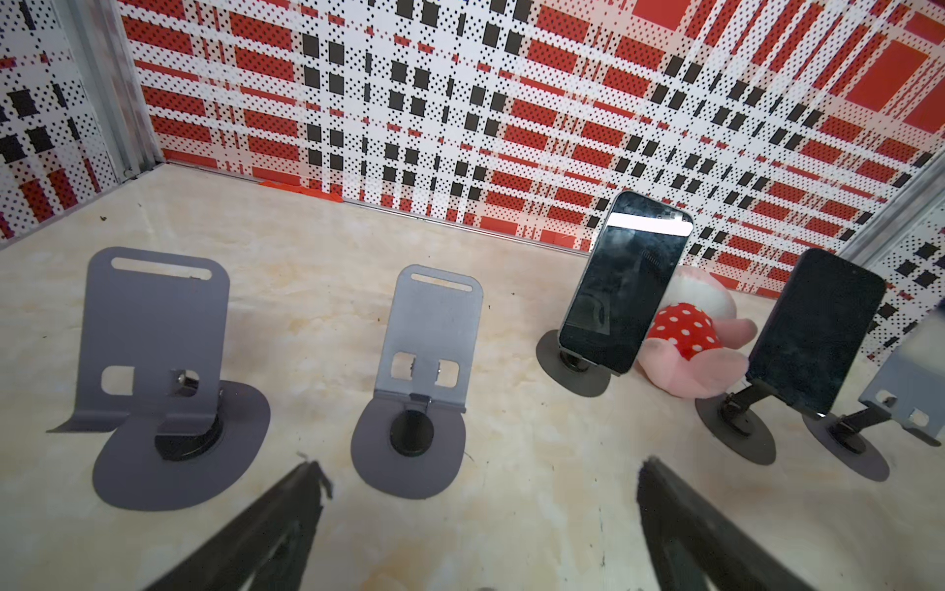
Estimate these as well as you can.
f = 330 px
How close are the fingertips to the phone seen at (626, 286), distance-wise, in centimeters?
25.0
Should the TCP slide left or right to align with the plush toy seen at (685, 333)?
right
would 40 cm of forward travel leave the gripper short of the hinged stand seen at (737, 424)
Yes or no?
No.
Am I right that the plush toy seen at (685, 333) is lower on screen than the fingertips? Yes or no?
No.
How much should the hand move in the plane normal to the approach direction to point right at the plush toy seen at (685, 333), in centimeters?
right by 22.2; down by 10.8
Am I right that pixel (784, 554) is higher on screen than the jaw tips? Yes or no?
No.
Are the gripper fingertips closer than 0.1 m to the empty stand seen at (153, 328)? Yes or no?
No.
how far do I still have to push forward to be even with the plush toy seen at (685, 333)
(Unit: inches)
9.2
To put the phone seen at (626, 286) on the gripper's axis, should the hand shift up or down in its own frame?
down
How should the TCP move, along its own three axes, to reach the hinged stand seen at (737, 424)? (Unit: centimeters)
right by 27.2; down by 18.5; forward by 18.8
